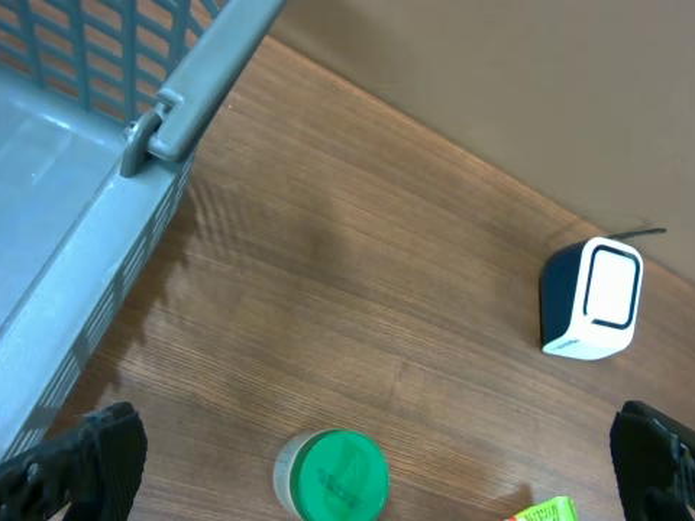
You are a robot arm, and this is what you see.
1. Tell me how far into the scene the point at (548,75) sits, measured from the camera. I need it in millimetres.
453mm
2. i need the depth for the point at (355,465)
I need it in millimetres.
326mm
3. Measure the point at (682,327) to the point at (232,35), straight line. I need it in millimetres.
690mm
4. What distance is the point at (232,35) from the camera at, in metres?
0.16m
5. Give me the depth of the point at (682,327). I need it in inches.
24in
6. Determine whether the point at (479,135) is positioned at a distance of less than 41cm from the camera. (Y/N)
N
